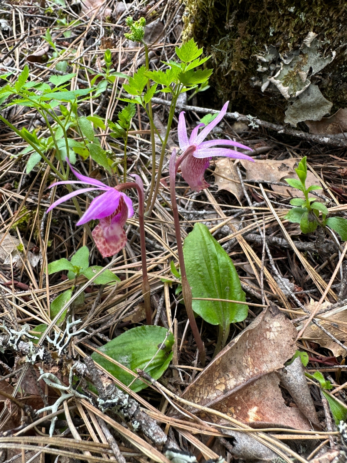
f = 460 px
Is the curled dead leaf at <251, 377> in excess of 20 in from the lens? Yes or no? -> no
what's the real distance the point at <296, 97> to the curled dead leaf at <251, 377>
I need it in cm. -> 18.8 cm
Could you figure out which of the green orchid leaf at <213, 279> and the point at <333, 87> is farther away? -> the point at <333, 87>
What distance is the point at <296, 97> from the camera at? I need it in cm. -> 30.6 cm
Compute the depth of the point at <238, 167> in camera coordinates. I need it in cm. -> 31.6 cm
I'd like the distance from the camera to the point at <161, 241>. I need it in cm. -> 27.6 cm
